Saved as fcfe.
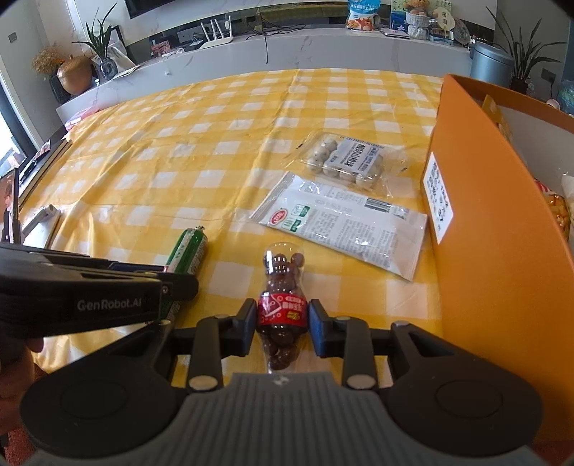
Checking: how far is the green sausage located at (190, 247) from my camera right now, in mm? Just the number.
191

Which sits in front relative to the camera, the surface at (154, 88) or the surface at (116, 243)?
surface at (116, 243)

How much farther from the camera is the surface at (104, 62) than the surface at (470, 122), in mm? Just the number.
1179

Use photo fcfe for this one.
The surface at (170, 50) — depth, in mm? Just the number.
1406

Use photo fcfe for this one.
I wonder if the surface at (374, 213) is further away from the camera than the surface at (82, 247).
No

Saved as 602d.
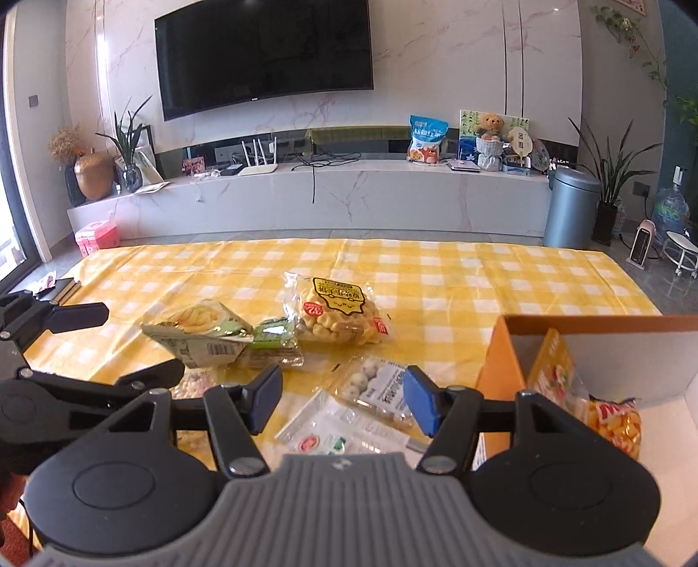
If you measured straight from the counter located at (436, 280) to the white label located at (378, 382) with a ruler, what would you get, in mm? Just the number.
210

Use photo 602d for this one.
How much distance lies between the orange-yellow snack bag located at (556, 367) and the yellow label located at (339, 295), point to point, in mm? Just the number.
222

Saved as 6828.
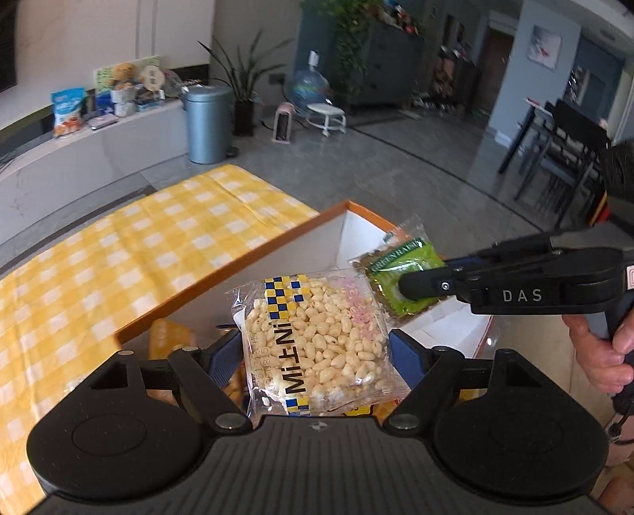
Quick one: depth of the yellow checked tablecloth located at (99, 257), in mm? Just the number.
342

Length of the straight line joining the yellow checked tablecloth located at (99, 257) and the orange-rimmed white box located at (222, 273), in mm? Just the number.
269

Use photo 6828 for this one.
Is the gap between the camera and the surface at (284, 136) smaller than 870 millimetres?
No

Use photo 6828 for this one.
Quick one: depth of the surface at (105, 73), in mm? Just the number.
967

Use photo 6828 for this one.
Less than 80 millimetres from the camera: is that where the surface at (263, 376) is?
No

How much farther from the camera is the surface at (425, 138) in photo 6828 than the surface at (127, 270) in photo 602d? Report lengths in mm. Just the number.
1850

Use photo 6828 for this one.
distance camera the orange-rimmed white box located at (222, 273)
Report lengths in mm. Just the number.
224

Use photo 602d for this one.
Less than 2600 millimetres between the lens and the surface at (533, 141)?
Yes

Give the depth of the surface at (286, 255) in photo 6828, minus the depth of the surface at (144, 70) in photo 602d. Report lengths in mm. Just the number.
-1082

